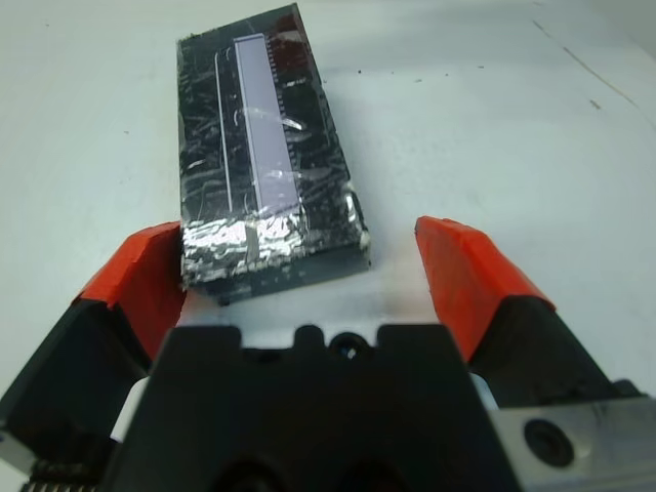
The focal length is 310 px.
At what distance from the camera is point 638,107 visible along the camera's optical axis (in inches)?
5.62

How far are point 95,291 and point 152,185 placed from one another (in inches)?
3.13

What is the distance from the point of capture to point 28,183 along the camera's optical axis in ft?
0.48

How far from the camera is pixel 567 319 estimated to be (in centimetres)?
10.0

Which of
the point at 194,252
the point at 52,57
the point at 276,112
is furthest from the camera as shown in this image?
the point at 52,57

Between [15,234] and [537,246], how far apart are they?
212 millimetres

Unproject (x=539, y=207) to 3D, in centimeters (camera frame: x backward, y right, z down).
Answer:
(-12.0, 9.1, -2.0)

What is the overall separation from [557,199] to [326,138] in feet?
0.31

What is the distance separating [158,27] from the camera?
204mm

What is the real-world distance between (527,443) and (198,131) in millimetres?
130

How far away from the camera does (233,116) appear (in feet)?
0.39

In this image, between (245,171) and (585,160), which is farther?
(585,160)

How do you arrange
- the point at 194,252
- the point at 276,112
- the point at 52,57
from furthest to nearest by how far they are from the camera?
the point at 52,57 > the point at 276,112 > the point at 194,252

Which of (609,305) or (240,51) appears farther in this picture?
(240,51)

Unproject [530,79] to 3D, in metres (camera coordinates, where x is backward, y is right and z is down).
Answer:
(-0.155, 0.113, -0.091)

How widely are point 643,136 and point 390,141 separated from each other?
0.12m

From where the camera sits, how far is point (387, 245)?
0.382ft

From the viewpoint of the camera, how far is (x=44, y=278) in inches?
4.76

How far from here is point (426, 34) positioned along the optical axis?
0.18 metres

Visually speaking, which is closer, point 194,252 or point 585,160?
point 194,252

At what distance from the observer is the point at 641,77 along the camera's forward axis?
153 millimetres

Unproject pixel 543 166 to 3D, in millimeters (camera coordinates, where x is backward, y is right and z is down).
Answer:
(-129, 99, -39)

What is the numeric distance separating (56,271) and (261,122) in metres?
0.10
